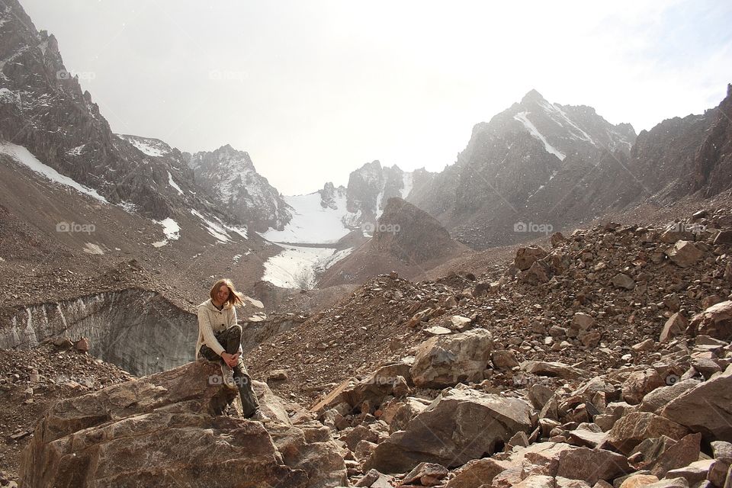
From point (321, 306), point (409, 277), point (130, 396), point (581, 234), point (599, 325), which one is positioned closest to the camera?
point (130, 396)

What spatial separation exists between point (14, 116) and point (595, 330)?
8352 centimetres

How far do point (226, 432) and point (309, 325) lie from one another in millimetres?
13241

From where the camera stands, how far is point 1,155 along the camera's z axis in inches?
2293

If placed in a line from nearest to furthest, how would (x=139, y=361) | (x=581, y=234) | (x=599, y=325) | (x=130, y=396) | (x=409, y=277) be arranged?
1. (x=130, y=396)
2. (x=599, y=325)
3. (x=581, y=234)
4. (x=139, y=361)
5. (x=409, y=277)

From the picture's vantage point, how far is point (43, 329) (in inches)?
750

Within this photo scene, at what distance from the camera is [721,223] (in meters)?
12.9

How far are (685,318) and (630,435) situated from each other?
6860 mm

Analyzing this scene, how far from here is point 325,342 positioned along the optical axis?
15914 millimetres

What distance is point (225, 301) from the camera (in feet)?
20.0

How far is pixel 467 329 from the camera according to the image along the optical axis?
11578mm

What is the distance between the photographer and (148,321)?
79.9ft

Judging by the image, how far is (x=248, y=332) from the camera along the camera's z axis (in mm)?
26141

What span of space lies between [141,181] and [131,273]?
62187mm

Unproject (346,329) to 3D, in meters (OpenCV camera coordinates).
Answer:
(-0.76, 3.33, 16.52)

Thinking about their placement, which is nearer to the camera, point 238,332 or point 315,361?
point 238,332

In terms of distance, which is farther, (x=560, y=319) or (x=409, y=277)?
(x=409, y=277)

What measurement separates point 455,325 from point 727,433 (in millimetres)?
7599

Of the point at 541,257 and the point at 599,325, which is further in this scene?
the point at 541,257

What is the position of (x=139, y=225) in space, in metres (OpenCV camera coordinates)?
(-37.67, -3.11, 70.25)

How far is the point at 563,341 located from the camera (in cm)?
1030

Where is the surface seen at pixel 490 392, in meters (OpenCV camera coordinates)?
(2.45, 2.91, 8.28)

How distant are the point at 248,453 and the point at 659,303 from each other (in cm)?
1058
